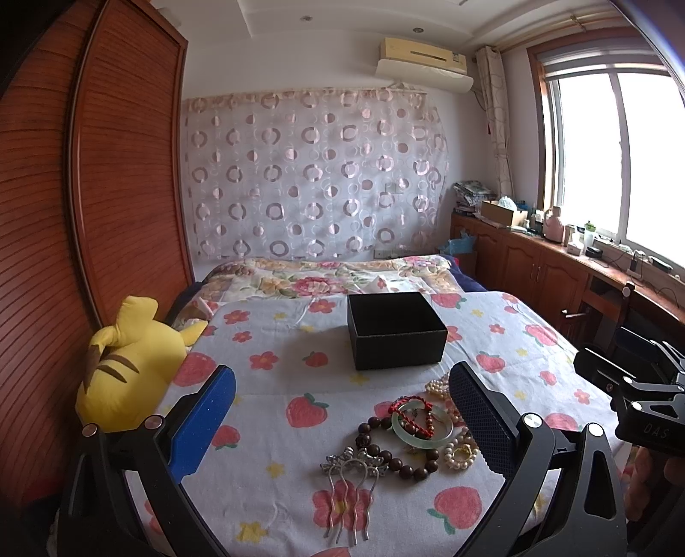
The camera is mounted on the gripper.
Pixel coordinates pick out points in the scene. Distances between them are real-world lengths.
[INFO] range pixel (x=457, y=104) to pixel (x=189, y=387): 2.76 meters
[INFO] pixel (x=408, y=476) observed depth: 0.20 meters
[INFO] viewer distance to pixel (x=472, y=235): 2.00 meters
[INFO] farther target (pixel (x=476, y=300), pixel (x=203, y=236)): Pixel (x=203, y=236)
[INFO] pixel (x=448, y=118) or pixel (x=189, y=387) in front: Pixel (x=189, y=387)
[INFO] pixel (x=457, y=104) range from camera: 1.84 meters
